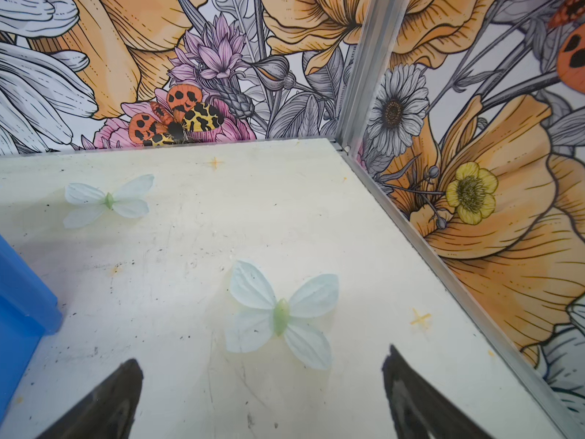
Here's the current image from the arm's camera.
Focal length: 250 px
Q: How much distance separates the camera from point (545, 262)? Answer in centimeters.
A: 25.2
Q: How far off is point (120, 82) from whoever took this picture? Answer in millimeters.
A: 328
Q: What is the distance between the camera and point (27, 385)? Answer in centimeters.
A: 14.2
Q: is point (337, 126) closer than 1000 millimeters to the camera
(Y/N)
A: Y
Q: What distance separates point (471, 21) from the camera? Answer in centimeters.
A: 29.1
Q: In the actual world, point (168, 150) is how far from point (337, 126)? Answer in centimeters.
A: 31.0
